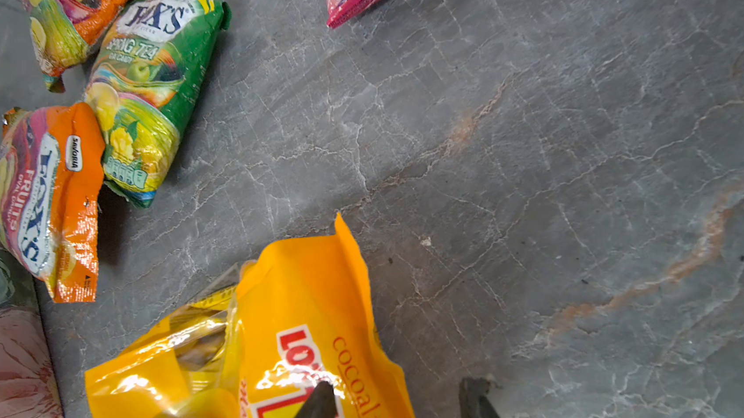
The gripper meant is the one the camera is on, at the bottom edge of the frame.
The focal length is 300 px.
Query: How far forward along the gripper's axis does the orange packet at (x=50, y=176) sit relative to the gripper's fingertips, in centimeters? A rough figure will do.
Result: About 14 centimeters.
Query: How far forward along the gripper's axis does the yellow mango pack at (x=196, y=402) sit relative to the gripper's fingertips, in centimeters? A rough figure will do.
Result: About 3 centimeters.
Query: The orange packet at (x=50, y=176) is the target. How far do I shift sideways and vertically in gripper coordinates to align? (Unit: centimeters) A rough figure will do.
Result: Left: 24 centimeters, up: 3 centimeters.
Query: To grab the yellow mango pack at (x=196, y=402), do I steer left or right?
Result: Left.
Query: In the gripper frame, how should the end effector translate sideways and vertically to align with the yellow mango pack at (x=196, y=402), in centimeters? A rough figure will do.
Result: Left: 9 centimeters, down: 4 centimeters.
